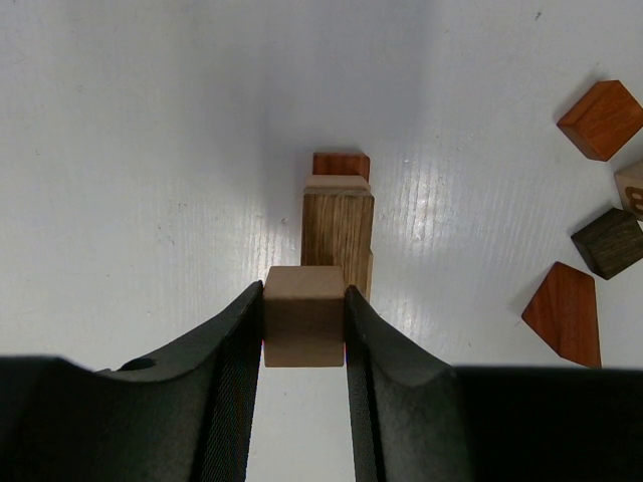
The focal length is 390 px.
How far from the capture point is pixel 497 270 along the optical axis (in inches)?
9.44

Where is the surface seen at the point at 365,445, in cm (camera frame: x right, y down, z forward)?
(0.9, 4.0, 7.6)

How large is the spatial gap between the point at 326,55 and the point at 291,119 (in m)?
0.036

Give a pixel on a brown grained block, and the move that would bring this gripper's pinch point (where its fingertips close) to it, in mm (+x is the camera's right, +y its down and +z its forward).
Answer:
[339, 226], offset (14, -25, 17)

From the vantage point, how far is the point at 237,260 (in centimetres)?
23.3

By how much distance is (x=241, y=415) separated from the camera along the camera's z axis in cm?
10.2

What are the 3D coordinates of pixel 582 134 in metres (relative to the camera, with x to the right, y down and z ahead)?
(0.135, -0.057, 0.201)

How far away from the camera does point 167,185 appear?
217 mm

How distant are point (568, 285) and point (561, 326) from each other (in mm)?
28

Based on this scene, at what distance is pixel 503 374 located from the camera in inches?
1.34

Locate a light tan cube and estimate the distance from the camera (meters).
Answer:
[304, 325], 0.141 meters

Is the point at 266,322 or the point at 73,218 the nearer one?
the point at 266,322

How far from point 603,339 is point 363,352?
0.254 m

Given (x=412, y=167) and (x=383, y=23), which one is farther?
(x=412, y=167)

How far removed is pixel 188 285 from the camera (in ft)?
0.780

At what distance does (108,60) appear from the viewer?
196 mm

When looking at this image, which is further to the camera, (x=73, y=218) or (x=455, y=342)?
(x=455, y=342)

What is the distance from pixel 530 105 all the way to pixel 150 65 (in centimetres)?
20.0

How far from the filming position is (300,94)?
204 millimetres
